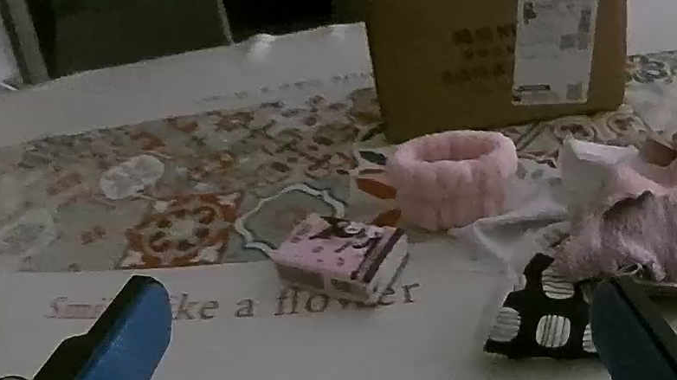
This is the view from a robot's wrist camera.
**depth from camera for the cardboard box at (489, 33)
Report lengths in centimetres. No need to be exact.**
That's 44 cm.

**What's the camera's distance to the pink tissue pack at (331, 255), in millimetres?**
Close to 314 mm.

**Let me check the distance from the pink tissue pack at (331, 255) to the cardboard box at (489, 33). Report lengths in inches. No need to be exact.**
Straight line: 9 in.

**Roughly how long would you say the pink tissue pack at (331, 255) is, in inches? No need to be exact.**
Roughly 3 in at its longest.

